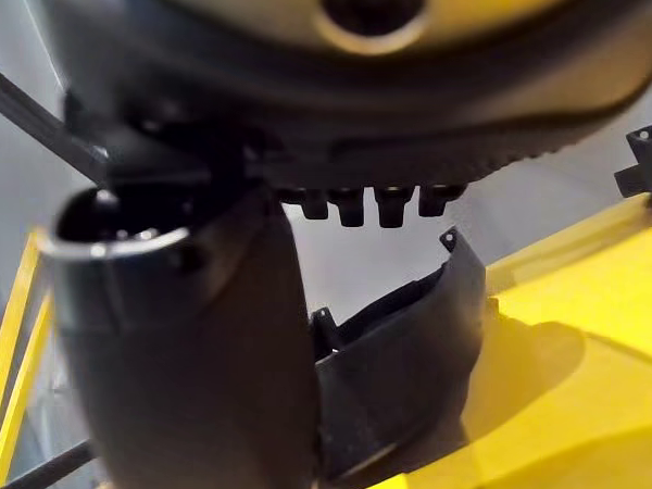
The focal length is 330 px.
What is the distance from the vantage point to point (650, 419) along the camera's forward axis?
0.099m

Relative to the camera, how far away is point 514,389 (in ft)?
0.398

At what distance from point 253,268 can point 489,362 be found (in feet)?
0.430

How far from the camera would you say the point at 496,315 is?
16.6 centimetres

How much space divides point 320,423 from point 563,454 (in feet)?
0.254

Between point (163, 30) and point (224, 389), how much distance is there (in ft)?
0.159

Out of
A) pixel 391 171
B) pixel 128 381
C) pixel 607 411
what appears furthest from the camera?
pixel 607 411

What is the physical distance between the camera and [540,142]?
0.063 m

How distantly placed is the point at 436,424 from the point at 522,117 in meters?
0.103

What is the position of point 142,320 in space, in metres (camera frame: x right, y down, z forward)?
(-0.020, 0.008, 0.037)

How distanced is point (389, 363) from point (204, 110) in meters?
0.103

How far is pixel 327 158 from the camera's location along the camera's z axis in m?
0.062

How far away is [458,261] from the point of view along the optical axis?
162 millimetres

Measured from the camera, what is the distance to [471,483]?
0.090 metres

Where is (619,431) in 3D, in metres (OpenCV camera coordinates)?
(0.092, 0.059, 0.096)

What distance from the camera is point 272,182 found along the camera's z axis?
6.7 centimetres

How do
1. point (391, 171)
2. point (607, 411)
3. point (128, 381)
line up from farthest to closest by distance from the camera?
point (607, 411)
point (391, 171)
point (128, 381)

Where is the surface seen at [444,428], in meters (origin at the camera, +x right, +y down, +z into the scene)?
(0.042, 0.064, 0.111)

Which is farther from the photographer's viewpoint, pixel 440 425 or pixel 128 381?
pixel 440 425

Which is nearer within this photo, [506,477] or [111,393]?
[111,393]

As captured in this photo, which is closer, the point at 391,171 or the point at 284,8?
the point at 284,8

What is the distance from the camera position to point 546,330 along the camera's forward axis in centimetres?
14.5

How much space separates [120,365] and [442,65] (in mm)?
58
